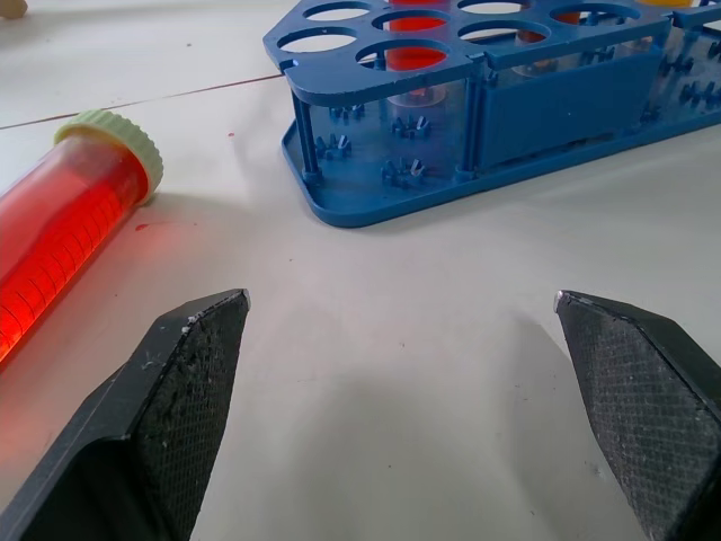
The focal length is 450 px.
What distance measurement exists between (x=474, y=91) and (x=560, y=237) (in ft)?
0.171

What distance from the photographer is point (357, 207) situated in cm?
15.0

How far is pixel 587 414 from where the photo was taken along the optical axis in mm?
91

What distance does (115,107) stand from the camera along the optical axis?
0.240 m

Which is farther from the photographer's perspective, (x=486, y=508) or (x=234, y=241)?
(x=234, y=241)

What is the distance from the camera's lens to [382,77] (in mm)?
127

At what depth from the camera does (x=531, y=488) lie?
0.085 m

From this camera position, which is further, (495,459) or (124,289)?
(124,289)

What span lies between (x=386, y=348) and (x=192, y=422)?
54 millimetres

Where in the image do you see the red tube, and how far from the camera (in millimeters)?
(62, 231), 128 millimeters

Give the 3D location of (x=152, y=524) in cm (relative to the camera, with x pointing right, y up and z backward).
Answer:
(-2.9, -3.5, -6.0)

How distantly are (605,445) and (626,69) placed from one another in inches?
4.97

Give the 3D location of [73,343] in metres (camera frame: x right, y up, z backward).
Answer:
(-0.079, -0.019, -0.121)

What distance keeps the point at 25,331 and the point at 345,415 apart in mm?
98

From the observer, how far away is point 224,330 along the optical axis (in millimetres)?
89

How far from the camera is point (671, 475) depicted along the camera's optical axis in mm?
63

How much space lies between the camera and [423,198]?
150 millimetres

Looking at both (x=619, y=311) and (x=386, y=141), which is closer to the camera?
(x=619, y=311)
